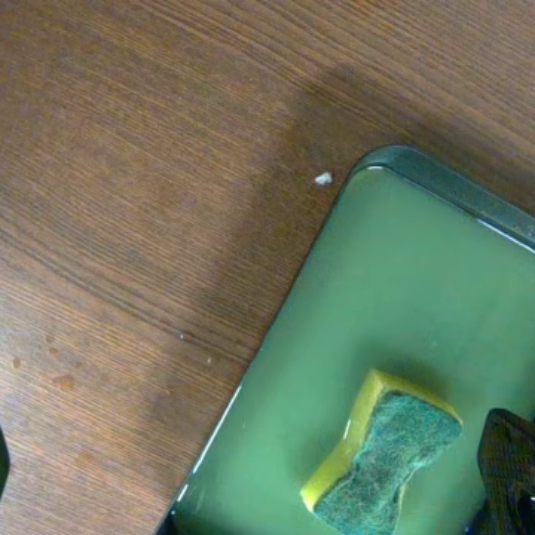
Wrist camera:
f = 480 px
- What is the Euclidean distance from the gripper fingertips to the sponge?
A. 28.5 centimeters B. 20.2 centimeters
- B
